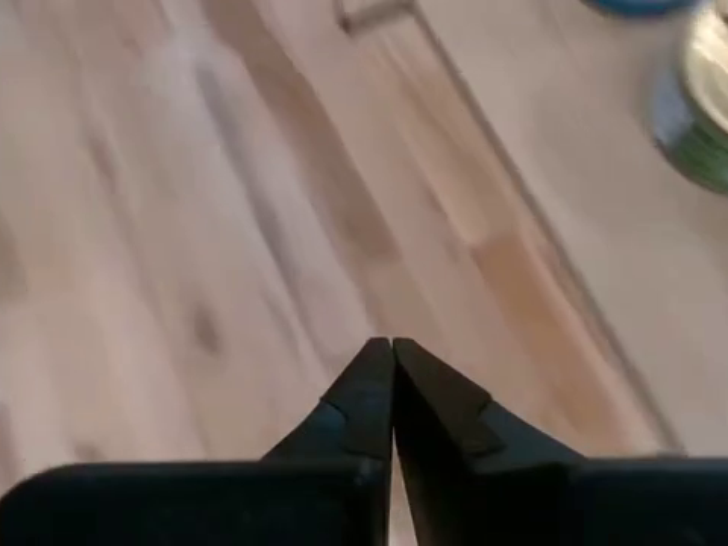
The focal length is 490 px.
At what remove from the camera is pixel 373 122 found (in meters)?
0.393

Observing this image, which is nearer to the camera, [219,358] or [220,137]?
[219,358]

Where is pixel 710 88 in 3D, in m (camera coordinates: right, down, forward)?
(0.229, -0.122, 0.328)

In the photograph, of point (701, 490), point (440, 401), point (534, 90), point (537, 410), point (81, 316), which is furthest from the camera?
point (534, 90)

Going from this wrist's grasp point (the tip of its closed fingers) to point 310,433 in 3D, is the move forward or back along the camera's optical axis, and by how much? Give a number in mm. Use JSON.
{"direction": "back", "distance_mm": 45}

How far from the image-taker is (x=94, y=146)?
0.402 metres

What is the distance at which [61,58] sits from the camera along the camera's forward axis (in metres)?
0.429

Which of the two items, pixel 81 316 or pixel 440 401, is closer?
pixel 440 401

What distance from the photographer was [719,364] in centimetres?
32.8

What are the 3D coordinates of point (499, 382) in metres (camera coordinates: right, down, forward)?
(0.091, 0.074, 0.333)

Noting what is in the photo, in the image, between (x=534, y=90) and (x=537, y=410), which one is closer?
(x=537, y=410)

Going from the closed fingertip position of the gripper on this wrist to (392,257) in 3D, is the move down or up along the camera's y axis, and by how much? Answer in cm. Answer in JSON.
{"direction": "up", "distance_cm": 3.0}

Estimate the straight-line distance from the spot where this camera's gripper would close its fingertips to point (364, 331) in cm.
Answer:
23.9

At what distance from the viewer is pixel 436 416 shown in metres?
0.070

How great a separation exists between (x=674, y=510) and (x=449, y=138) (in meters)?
0.373

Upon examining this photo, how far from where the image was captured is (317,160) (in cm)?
38.7

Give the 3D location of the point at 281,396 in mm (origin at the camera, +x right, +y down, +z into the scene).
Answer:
(-57, 85, 338)

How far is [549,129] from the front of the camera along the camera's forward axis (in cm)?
38.3

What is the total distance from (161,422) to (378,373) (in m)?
0.302

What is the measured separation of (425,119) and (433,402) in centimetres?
35.0

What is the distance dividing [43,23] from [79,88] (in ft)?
0.288

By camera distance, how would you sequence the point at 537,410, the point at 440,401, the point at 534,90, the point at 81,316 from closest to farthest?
the point at 440,401 → the point at 537,410 → the point at 81,316 → the point at 534,90

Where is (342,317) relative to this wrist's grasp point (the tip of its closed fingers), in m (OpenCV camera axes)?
(-0.024, 0.013, 0.242)

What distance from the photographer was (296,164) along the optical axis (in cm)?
38.7

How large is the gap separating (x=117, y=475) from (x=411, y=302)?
1.054ft

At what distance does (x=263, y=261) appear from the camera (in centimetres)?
36.6

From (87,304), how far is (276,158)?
18.2cm
